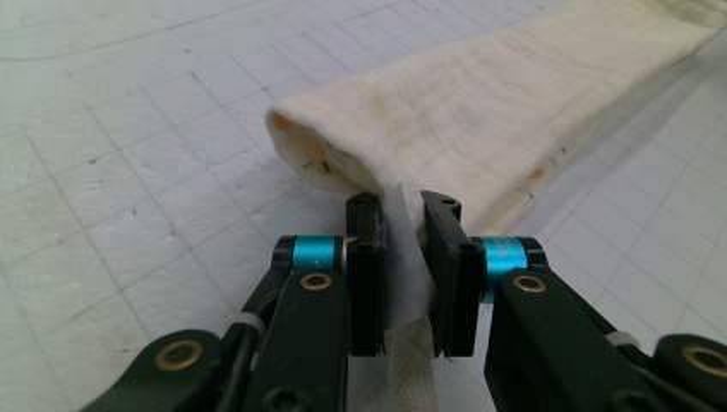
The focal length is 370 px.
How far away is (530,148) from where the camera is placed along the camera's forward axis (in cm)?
15.0

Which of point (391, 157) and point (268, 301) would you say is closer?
point (268, 301)

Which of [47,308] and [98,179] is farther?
[98,179]

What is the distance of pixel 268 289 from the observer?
0.073 m

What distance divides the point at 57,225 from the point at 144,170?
0.029 metres

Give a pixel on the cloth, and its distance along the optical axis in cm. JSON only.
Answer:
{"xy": [479, 110], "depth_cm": 15.7}

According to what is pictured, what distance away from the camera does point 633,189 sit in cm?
15.9

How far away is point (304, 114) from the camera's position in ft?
0.332

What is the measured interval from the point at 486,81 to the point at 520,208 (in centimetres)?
6.4

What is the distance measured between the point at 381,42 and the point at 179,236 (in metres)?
0.137

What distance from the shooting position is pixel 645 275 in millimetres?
134

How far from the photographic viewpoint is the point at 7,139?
0.122 metres

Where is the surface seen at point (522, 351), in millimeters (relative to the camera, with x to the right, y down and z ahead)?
(26, 24, 61)

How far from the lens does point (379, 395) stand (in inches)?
3.37

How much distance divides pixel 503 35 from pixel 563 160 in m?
0.072

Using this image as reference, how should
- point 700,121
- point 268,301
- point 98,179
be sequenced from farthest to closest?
point 700,121
point 98,179
point 268,301

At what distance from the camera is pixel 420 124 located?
0.141 metres

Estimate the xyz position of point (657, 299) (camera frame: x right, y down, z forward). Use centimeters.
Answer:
(10.3, 3.3, 12.9)
